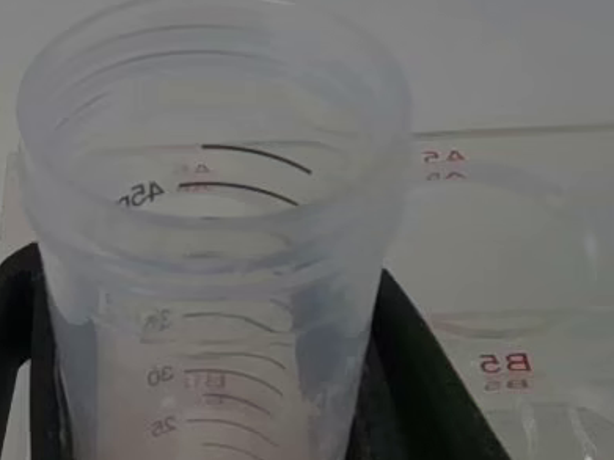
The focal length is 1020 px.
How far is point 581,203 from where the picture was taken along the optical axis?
248 mm

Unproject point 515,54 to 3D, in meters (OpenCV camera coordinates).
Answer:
(0.052, -0.045, 0.282)

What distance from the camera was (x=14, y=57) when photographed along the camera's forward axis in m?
0.274

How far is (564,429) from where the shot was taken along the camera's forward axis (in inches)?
8.13

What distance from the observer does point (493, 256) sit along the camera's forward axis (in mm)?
235

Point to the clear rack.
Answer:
(526, 366)

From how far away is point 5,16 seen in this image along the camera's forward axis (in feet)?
0.937

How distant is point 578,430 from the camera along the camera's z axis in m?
0.207

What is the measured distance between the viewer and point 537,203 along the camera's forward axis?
0.811ft

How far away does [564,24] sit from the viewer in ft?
0.955
